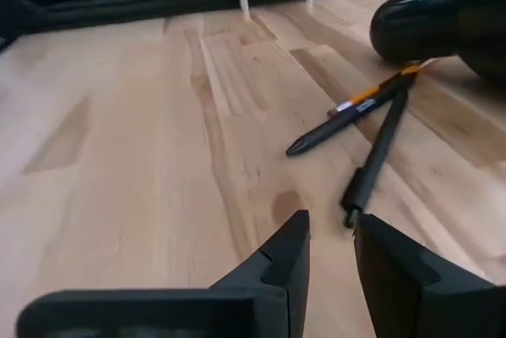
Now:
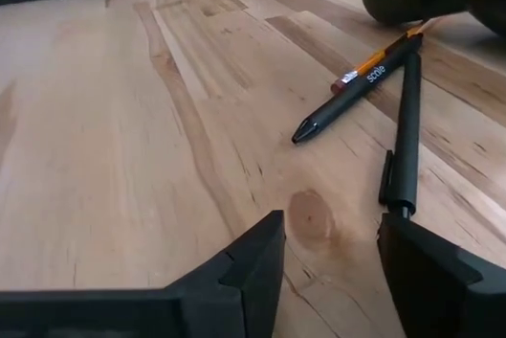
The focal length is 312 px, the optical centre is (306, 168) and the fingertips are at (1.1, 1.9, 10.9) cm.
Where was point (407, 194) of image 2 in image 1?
[359, 200]
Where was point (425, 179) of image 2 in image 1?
[384, 192]
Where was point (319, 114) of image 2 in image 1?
[312, 135]
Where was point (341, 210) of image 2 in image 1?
[313, 209]
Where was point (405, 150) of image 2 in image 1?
[369, 168]
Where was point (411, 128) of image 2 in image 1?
[380, 152]
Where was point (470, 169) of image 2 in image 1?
[421, 187]
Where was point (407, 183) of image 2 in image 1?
[362, 192]
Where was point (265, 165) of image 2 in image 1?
[263, 170]
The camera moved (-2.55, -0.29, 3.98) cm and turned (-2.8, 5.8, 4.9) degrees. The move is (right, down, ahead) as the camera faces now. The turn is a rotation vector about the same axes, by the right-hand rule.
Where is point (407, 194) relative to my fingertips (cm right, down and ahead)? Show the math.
Match in image 1: (359, 200)
Lens distortion: small
Without the rotation = (359, 200) rotated by (2.8, -5.8, -4.9) degrees = (329, 181)
Shift in x = 329 - 407 = -78 px
Pixels from centre = 329 - 306 = 23 px
Depth = (focal length * move right - pixels from centre * move ahead) / shift = (312 * (-2.55) - 23 * 3.98) / (-78) = (-795.6 - 91.54) / (-78) = -887.14 / (-78) = 11.4 cm
Right of the camera = (x - centre x) * depth / focal length = (407 - 306) * 11.4 / 312 = 3.7 cm
Down from the camera = (y - centre y) * depth / focal length = (194 - 168) * 11.4 / 312 = 1.0 cm
From the fingertips = (right, down, depth) - fingertips = (3.7, 1.0, 11.4) - (1.1, 1.9, 10.9) = (2.6, -0.9, 0.5) cm
Between the fingers? maybe
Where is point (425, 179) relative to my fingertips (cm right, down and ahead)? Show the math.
Match in image 1: (384, 192)
Lens distortion: small
Without the rotation = (384, 192) rotated by (2.8, -5.8, -4.9) degrees = (352, 171)
Shift in x = 352 - 425 = -73 px
Pixels from centre = 352 - 306 = 46 px
Depth = (focal length * move right - pixels from centre * move ahead) / shift = (312 * (-2.55) - 46 * 3.98) / (-73) = (-795.6 - 183.08) / (-73) = -978.68 / (-73) = 13.4 cm
Right of the camera = (x - centre x) * depth / focal length = (425 - 306) * 13.4 / 312 = 5.1 cm
Down from the camera = (y - centre y) * depth / focal length = (179 - 168) * 13.4 / 312 = 0.5 cm
From the fingertips = (right, down, depth) - fingertips = (5.1, 0.5, 13.4) - (1.1, 1.9, 10.9) = (4.0, -1.4, 2.5) cm
Between the fingers? no
